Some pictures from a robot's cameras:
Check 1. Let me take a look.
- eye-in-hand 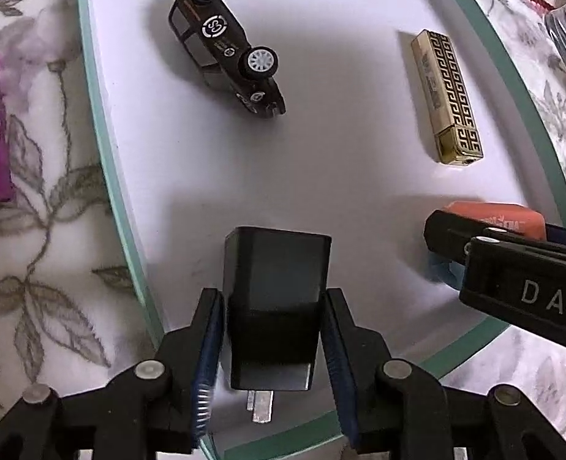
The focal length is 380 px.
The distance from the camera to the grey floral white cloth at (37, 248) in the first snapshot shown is 5.2 inches.
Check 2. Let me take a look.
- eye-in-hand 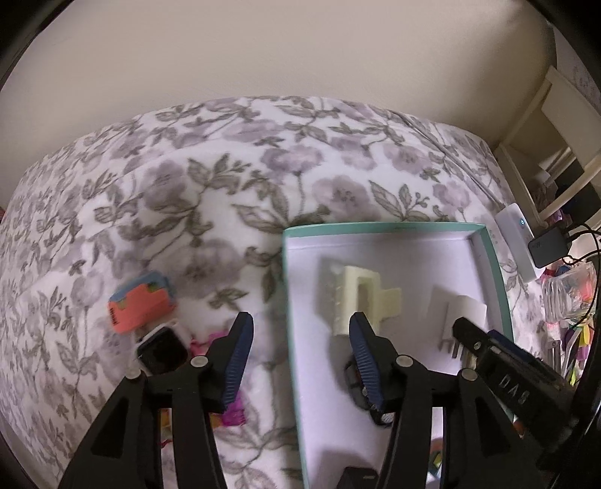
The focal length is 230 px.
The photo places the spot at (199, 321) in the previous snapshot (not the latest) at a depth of 4.0 inches.
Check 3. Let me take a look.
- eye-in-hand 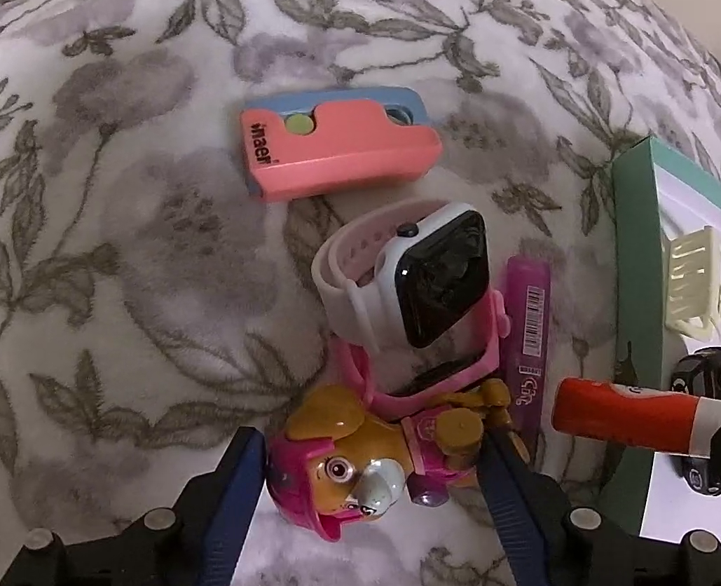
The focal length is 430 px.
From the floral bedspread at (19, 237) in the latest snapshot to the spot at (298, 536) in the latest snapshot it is 6.1 inches.
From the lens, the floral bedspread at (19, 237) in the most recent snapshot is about 5.1 inches away.
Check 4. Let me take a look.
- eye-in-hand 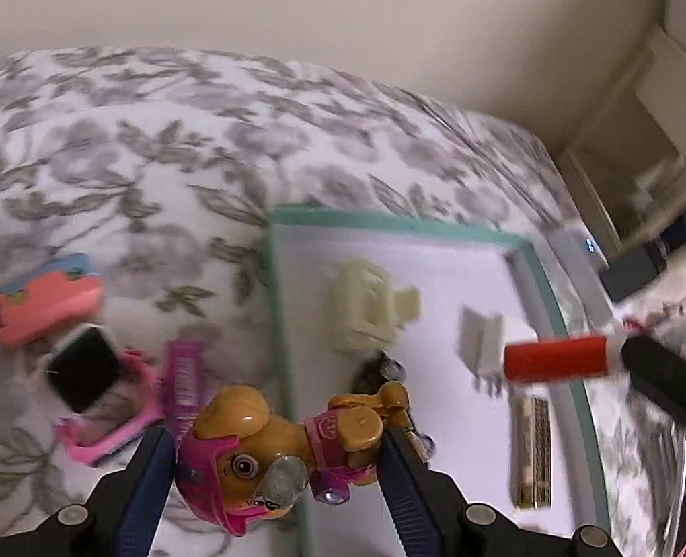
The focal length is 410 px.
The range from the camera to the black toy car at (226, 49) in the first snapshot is 5.3 inches.
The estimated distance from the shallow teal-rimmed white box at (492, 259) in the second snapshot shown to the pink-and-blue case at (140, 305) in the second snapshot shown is 14.2 inches.
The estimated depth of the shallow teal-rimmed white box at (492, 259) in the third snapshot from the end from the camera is 7.6 inches.
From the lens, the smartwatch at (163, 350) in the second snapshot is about 5.1 inches away.
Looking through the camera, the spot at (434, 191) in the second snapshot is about 9.9 inches away.
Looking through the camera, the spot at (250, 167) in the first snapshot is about 6.3 inches away.
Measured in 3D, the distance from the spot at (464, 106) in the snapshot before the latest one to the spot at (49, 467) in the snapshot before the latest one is 8.9 inches.
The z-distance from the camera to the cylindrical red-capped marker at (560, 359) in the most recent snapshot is 6.3 inches.
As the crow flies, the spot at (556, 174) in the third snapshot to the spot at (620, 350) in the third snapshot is 3.4 inches.
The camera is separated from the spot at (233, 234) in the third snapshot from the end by 8.4 inches.
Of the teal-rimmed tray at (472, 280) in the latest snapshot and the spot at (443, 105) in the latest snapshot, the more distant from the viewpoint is the spot at (443, 105) in the latest snapshot.
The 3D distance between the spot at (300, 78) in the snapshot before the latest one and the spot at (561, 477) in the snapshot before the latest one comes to 7.9 inches.
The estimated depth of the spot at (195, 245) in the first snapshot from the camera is 5.8 inches.
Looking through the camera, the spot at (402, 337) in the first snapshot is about 6.5 inches away.
